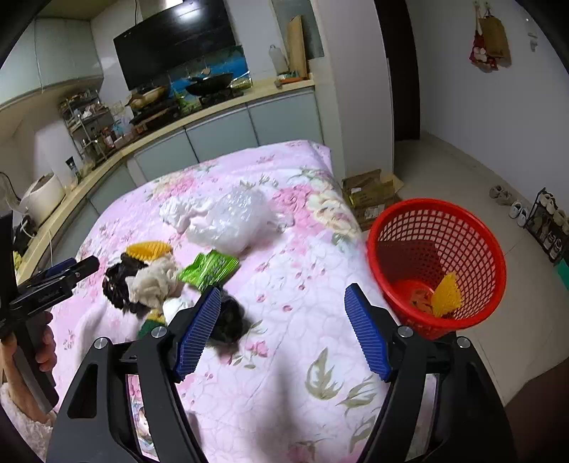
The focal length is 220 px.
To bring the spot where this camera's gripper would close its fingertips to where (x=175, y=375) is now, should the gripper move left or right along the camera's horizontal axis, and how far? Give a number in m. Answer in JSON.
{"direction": "left", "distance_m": 0.038}

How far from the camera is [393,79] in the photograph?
1.48 m

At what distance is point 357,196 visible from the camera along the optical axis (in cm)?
100.5

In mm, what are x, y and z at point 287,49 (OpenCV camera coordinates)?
(39, -1320, 1159)

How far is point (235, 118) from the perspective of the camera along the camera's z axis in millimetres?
1040

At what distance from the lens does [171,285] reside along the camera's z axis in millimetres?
238

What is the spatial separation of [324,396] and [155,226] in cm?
39.8

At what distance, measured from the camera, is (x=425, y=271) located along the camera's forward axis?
34.8 centimetres

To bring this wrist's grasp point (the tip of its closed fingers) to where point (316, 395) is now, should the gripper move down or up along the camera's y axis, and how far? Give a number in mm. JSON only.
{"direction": "down", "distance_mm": 89}

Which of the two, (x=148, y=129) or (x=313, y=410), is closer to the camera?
(x=313, y=410)

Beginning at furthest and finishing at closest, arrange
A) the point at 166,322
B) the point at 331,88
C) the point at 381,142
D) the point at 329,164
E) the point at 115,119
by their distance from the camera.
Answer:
the point at 115,119 → the point at 381,142 → the point at 331,88 → the point at 329,164 → the point at 166,322

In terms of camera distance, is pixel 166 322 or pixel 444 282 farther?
pixel 444 282

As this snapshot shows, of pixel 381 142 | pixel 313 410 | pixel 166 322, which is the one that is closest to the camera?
pixel 313 410

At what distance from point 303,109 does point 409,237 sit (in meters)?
1.03

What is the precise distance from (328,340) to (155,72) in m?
1.76

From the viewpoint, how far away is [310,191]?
329 millimetres

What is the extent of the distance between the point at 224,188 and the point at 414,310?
370 mm

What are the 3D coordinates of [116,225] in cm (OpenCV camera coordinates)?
(-41.2, -2.1, 42.9)

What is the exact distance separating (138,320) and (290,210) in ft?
0.85

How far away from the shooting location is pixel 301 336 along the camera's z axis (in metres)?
0.17

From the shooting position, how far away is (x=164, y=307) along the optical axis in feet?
0.67

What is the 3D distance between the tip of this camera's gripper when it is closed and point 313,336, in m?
0.07

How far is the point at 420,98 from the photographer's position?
1.61 metres

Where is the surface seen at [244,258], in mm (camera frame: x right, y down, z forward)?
(-46, 30, 263)

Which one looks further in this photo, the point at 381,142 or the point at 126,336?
the point at 381,142

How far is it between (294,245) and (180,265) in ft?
0.52

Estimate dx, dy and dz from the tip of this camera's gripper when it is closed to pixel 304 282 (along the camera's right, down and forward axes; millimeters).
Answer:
(21, 13, 87)
